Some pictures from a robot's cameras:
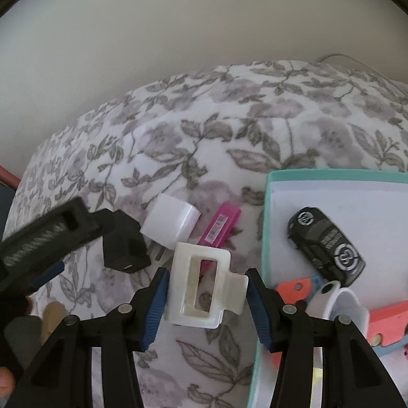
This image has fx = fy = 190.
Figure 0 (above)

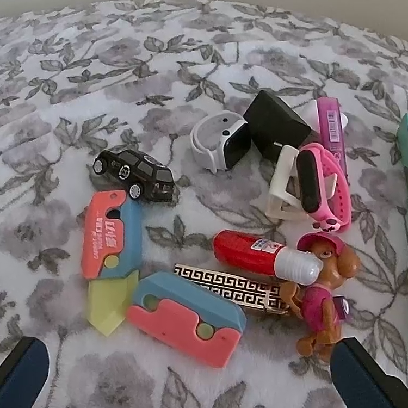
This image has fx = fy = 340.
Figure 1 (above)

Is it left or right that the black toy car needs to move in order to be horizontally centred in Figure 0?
left
